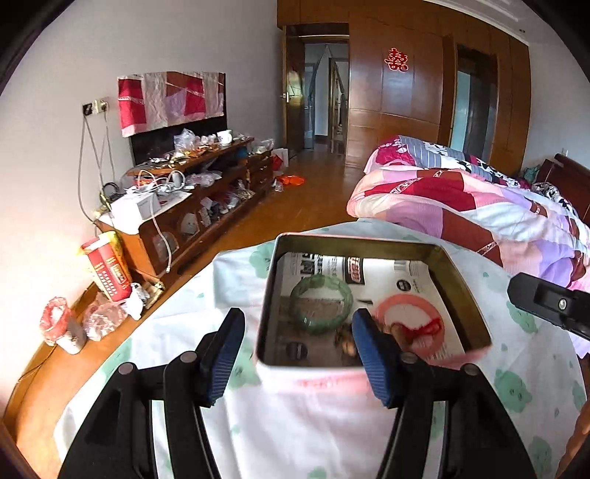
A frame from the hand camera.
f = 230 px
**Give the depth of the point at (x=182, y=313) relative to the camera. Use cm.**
20.0 centimeters

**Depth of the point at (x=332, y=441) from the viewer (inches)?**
4.7 inches

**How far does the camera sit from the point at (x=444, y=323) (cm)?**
19.3 centimeters

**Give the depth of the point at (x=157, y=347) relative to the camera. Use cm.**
16.6 centimeters

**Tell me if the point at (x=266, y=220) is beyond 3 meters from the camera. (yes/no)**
no

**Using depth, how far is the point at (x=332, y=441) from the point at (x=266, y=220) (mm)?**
1528 millimeters

